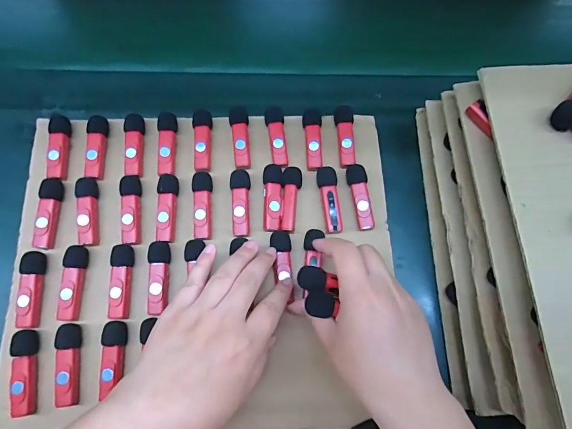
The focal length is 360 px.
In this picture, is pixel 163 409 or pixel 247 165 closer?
pixel 163 409

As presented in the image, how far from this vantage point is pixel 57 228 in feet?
1.109

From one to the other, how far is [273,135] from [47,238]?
9.17 inches

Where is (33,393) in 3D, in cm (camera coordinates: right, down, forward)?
(-20.9, 14.8, 29.4)

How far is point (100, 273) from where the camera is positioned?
1.104 feet

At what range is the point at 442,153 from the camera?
35.9 cm

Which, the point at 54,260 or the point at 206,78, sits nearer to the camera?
the point at 54,260

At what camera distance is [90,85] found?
37.0 centimetres

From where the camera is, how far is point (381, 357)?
24.0 cm

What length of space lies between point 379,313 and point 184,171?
0.230m

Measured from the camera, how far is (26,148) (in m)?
0.356

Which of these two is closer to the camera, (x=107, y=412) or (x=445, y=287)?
(x=107, y=412)

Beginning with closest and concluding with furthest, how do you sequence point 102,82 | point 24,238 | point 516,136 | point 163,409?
point 163,409 < point 516,136 < point 24,238 < point 102,82

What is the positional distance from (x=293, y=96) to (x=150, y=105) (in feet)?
0.523

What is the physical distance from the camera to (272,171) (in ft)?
1.168

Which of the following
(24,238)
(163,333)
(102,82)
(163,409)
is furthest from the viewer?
(102,82)

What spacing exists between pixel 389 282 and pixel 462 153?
0.150 m

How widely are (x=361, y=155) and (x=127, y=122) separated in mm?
236

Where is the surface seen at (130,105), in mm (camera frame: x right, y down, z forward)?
(-170, -119, 391)

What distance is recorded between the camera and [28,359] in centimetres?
29.8

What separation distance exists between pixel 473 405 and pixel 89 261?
1.181ft

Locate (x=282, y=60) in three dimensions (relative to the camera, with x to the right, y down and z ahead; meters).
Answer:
(-0.004, -0.186, 0.436)

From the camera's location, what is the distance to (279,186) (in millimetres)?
351
